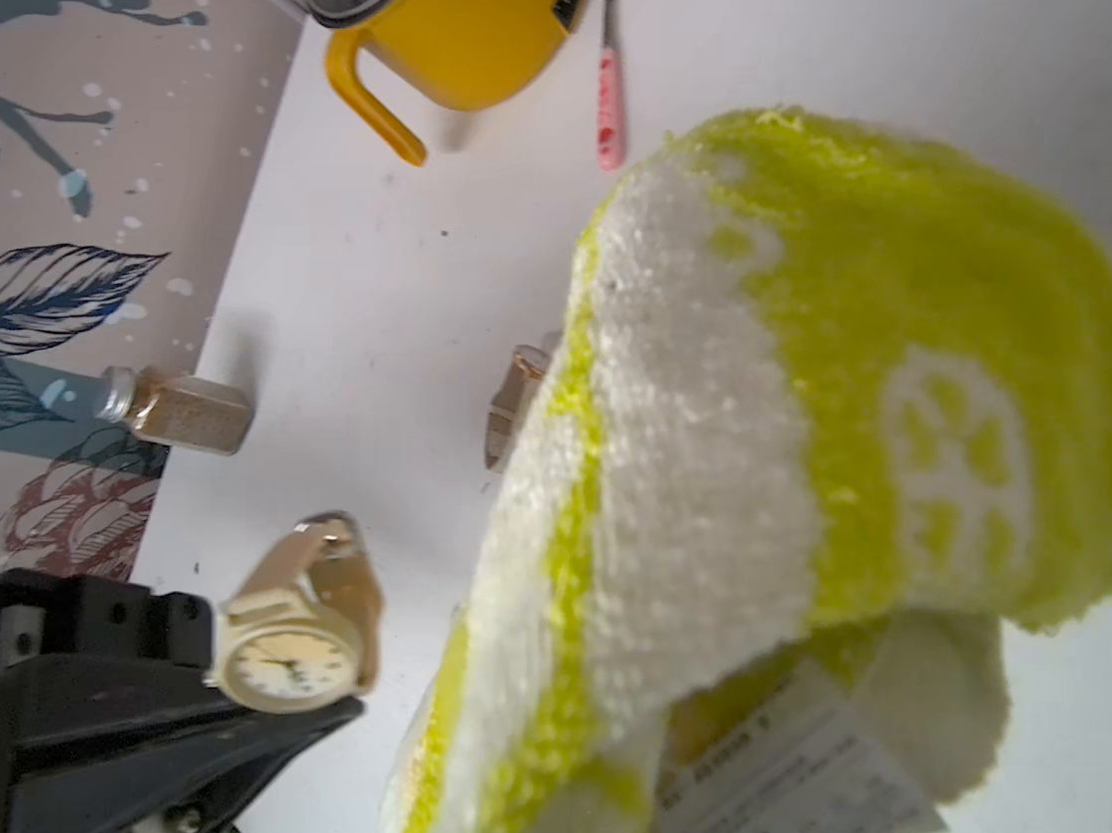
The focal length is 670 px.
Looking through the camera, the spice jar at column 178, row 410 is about 56.8 cm away.
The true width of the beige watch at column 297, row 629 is 3.6 cm.
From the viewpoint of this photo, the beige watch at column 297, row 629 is 15.5 cm away.
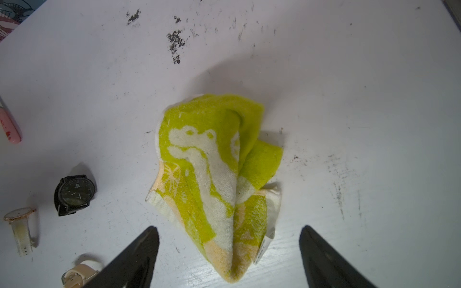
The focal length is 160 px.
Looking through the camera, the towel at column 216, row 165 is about 14.5 cm away.
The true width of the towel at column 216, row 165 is 16.2 cm.
